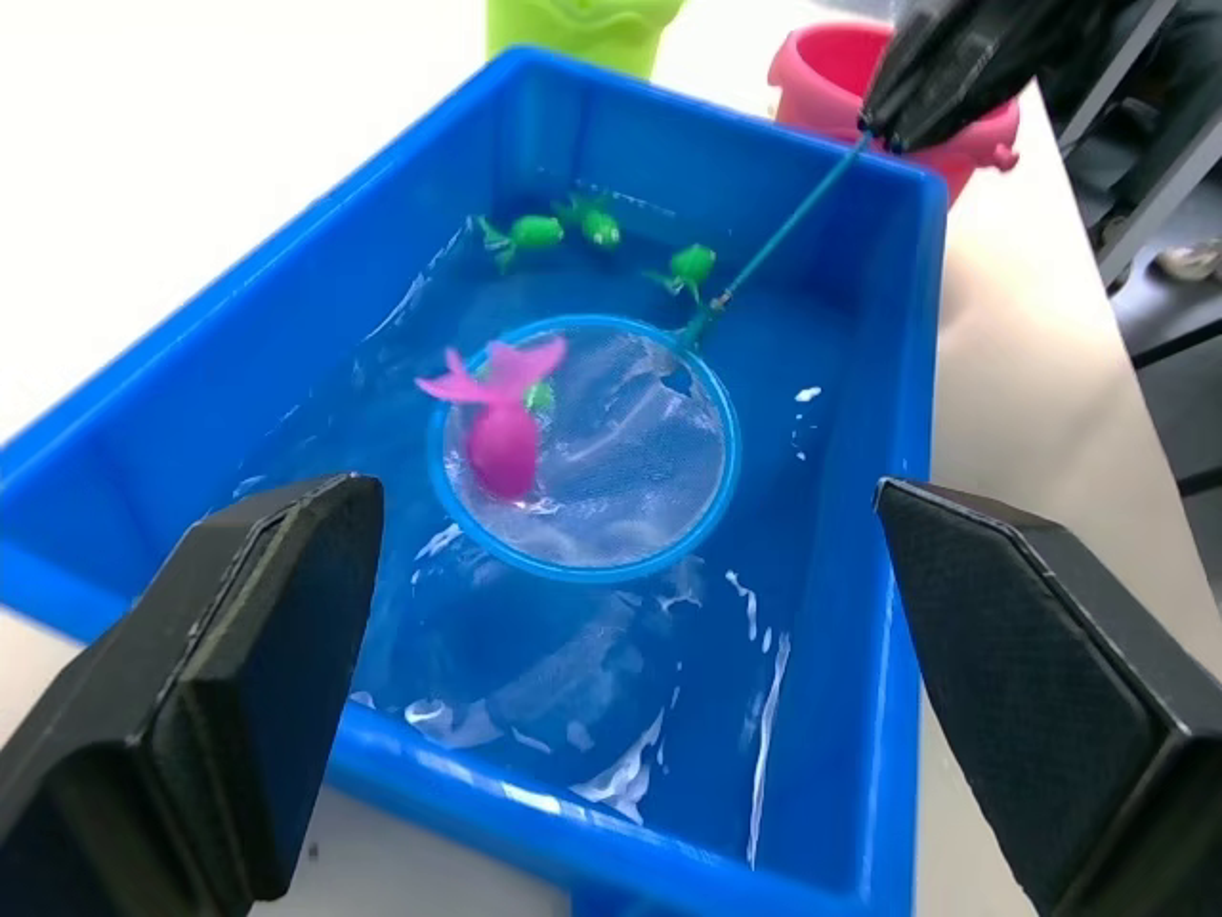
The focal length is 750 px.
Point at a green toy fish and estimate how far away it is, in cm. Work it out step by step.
Location: (531, 234)
Endpoints: (486, 248), (547, 216)
Size in pixels = sqrt((547 - 486)**2 + (248 - 216)**2) = 69 px
True size ~ 3.1 cm
Depth = focal length * true size / size in pixels = 750 * 3.1 / 69 = 33.7 cm
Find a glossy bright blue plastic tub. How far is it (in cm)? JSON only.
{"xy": [107, 478], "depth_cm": 16.8}
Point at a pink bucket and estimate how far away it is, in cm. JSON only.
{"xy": [842, 58], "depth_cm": 38.3}
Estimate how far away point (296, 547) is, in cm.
7.0
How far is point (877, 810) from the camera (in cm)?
13.1
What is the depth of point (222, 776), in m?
0.061
